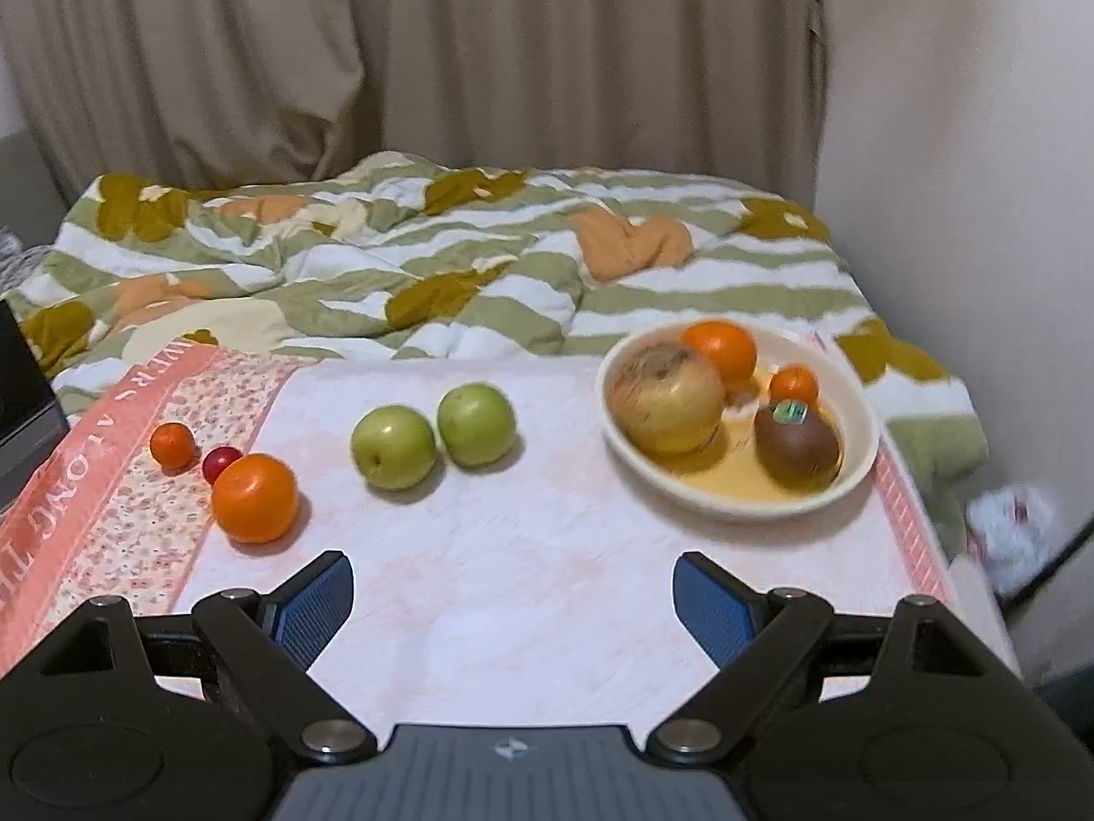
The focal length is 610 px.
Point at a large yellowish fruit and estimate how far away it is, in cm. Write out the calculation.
Location: (664, 396)
Opposite edges: (607, 399), (724, 399)
Apparent size = 724 - 607 = 117 px
Real size ≈ 7.4 cm
Distance from the camera = focal length * real size / apparent size = 610 * 7.4 / 117 = 38.6 cm
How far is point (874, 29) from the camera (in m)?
0.859
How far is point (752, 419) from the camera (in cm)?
41.5
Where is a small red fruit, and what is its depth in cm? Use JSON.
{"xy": [223, 454], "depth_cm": 39.2}
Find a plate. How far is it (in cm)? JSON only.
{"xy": [845, 403], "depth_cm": 39.9}
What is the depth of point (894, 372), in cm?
57.5
